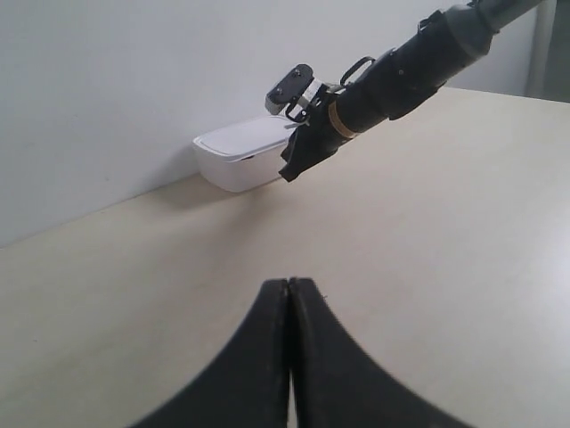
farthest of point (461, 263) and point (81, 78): point (81, 78)
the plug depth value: not visible
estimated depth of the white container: 57 cm
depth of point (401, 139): 70 cm
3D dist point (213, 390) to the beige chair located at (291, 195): no beige chair in this image
